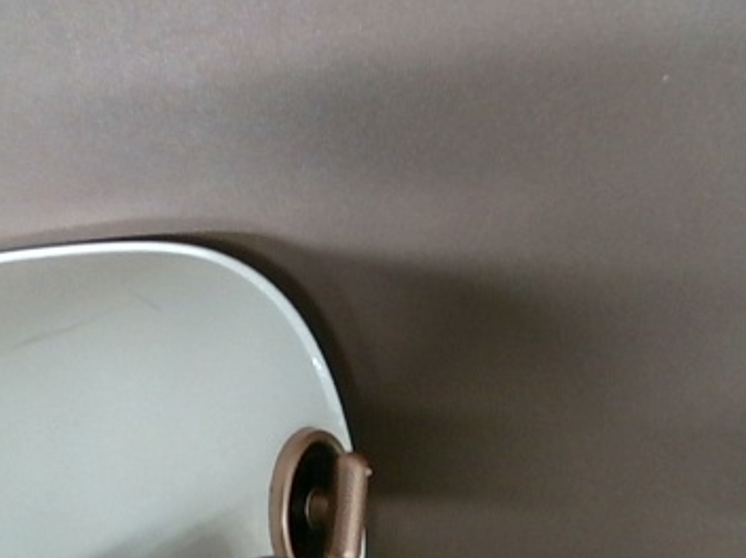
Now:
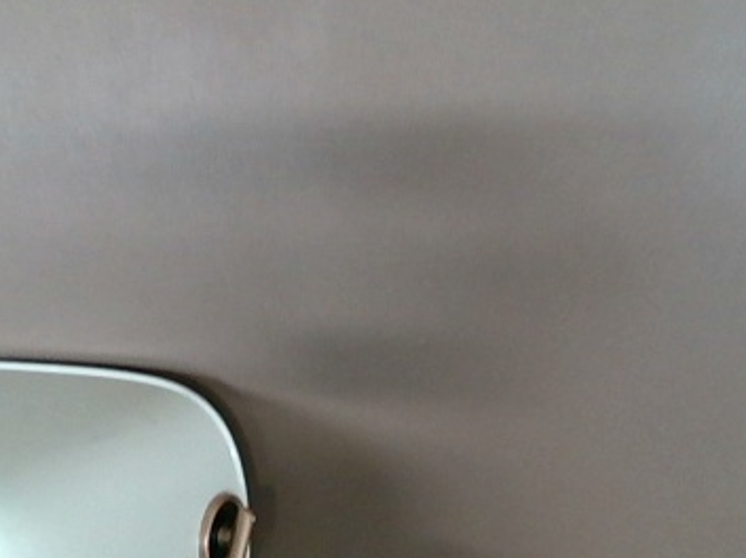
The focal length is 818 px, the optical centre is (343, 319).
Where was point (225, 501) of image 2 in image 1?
[309, 445]
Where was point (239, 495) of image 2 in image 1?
[335, 430]
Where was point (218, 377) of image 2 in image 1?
[265, 230]
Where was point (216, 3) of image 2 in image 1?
out of view
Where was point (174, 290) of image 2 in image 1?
[176, 85]
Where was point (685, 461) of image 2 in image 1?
out of view
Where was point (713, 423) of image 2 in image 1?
out of view
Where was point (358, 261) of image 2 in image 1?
out of view
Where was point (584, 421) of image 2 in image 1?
out of view
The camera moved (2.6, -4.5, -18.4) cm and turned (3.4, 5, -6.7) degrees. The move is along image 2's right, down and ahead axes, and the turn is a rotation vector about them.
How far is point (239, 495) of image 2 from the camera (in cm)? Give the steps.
Match in image 1: (335, 430)
Lens distortion: small
Without the rotation = (335, 430) rotated by (-3.4, -5, 6.7) degrees = (247, 475)
Shift in y = 475 - 495 = -20 px
Pixels from centre = 475 - 319 = 156 px
Depth = (focal length * move down - pixels from centre * move ahead) / shift = (818 * (-4.5) - 156 * (-18.4)) / (-20) = (-3681 - (-2870.4)) / (-20) = -810.6 / (-20) = 40.5 cm
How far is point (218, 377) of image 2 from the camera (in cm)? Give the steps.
Match in image 1: (265, 230)
Lens distortion: small
Without the rotation = (265, 230) rotated by (-3.4, -5, 6.7) degrees = (201, 265)
Shift in y = 265 - 377 = -112 px
Pixels from centre = 265 - 319 = -54 px
Depth = (focal length * move down - pixels from centre * move ahead) / shift = (818 * (-4.5) - (-54) * (-18.4)) / (-112) = (-3681 - 993.6) / (-112) = -4674.6 / (-112) = 41.7 cm
